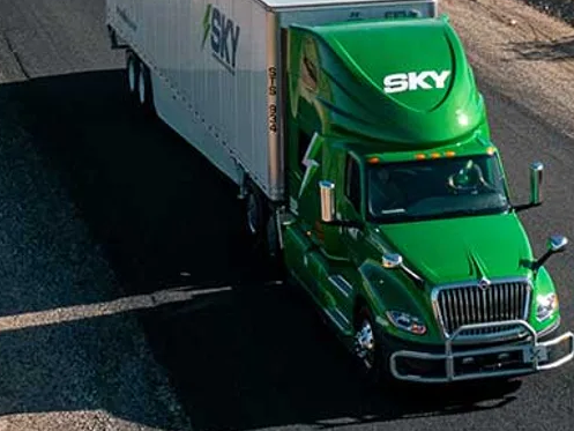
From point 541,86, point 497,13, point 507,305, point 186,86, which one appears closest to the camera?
point 507,305

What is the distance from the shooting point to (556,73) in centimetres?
2985

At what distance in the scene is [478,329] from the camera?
1662cm

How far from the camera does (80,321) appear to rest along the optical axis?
762 inches

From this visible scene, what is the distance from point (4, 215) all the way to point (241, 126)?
4198mm

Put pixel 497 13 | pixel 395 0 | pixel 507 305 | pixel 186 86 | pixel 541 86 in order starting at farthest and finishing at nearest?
pixel 497 13 > pixel 541 86 > pixel 186 86 > pixel 395 0 > pixel 507 305

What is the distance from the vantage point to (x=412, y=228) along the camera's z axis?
57.5 ft

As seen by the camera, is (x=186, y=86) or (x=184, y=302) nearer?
(x=184, y=302)

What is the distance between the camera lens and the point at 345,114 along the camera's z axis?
18204 millimetres

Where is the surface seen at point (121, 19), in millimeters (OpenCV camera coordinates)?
(-2912, -3463, 27831)

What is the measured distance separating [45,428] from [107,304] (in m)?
3.25

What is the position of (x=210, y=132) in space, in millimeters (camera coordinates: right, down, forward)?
(-1089, -1190, 22581)

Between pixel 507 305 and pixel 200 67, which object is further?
pixel 200 67

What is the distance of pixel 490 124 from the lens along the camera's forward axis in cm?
2659

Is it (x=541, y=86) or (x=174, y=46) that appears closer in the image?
(x=174, y=46)

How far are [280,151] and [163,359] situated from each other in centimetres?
317

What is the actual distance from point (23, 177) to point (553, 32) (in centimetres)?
1309

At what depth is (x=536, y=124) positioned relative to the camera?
2679 centimetres

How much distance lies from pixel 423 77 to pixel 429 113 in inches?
19.2

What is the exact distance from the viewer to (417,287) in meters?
16.8

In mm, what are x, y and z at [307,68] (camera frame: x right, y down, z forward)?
(251, -1765, 18964)

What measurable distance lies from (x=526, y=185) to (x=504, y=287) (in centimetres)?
728

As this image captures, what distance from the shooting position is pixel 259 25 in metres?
19.8
